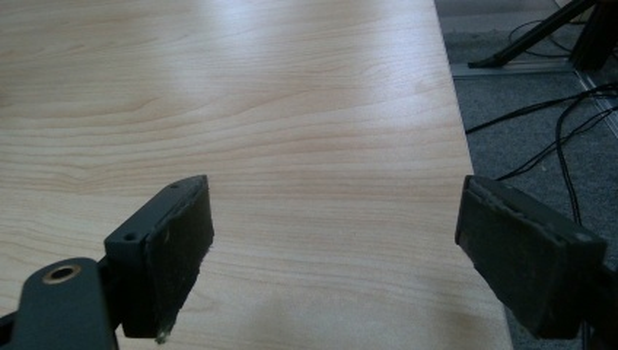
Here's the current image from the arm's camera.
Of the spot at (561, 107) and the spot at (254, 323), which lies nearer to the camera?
The spot at (254, 323).
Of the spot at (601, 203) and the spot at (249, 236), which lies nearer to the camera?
The spot at (249, 236).
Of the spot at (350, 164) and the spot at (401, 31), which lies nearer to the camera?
The spot at (350, 164).
